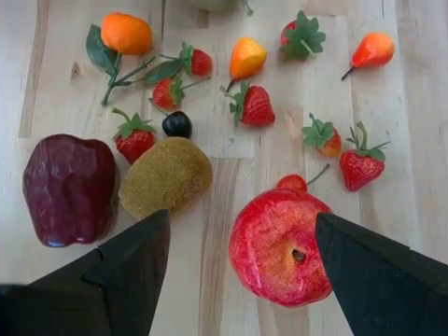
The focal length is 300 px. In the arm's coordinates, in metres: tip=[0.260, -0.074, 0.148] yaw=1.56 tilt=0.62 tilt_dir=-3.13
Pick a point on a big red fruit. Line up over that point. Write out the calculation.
Big red fruit: pixel (279, 247)
Going straight down, the gripper lands at: (235, 238)
Gap right in the picture ≈ 0.027 m
Gap up in the picture ≈ -0.007 m
Picture right, in the arm's axes = (cos(yaw), sin(yaw)) = (cos(1.56), sin(1.56)) = (0.011, 1.000)
Picture up, in the arm's axes = (-sin(yaw), cos(yaw)) = (-1.000, 0.011)
Move = gap right × picture right + gap up × picture up = 0.027 × (0.011, 1.000) + (-0.007) × (-1.000, 0.011) = (0.007, 0.027) m
Goal = tip + move = (0.260, -0.074) + (0.007, 0.027) = (0.267, -0.047) m
Length of the move = √(0.007² + 0.027²) = 0.028 m
Lined up to begin with (within 0.02 m)? 0.028 ≥ 0.02, so no
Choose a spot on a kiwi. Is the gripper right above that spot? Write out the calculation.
Kiwi: pixel (165, 176)
Going straight down, the gripper lands at: (235, 238)
Gap right in the picture ≈ -0.046 m
Gap up in the picture ≈ 0.043 m
Picture right, in the arm's axes = (cos(yaw), sin(yaw)) = (cos(1.56), sin(1.56)) = (0.011, 1.000)
Picture up, in the arm's axes = (-sin(yaw), cos(yaw)) = (-1.000, 0.011)
Move = gap right × picture right + gap up × picture up = -0.046 × (0.011, 1.000) + 0.043 × (-1.000, 0.011) = (-0.044, -0.046) m
Goal = tip + move = (0.260, -0.074) + (-0.044, -0.046) = (0.216, -0.120) m
Length of the move = √((-0.044)² + (-0.046)²) = 0.064 m
Lined up (within 0.02 m)? 0.064 ≥ 0.02, so no
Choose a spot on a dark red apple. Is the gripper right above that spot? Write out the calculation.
Dark red apple: pixel (69, 188)
Going straight down, the gripper lands at: (235, 238)
Gap right in the picture ≈ -0.112 m
Gap up in the picture ≈ 0.034 m
Picture right, in the arm's axes = (cos(yaw), sin(yaw)) = (cos(1.56), sin(1.56)) = (0.011, 1.000)
Picture up, in the arm's axes = (-sin(yaw), cos(yaw)) = (-1.000, 0.011)
Move = gap right × picture right + gap up × picture up = -0.112 × (0.011, 1.000) + 0.034 × (-1.000, 0.011) = (-0.035, -0.112) m
Goal = tip + move = (0.260, -0.074) + (-0.035, -0.112) = (0.225, -0.186) m
Length of the move = √((-0.035)² + (-0.112)²) = 0.117 m
Lined up (within 0.02 m)? 0.117 ≥ 0.02, so no
